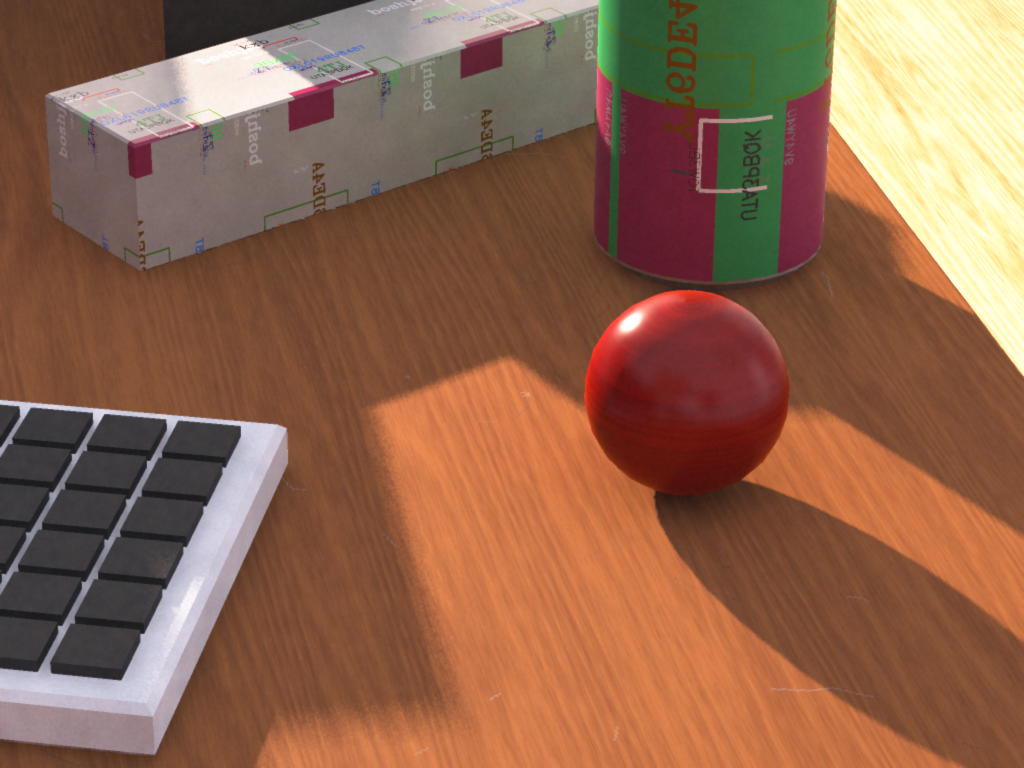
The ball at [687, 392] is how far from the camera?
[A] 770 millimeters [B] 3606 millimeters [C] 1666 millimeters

A

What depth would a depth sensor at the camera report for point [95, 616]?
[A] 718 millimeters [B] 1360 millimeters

A

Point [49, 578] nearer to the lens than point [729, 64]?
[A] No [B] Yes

B

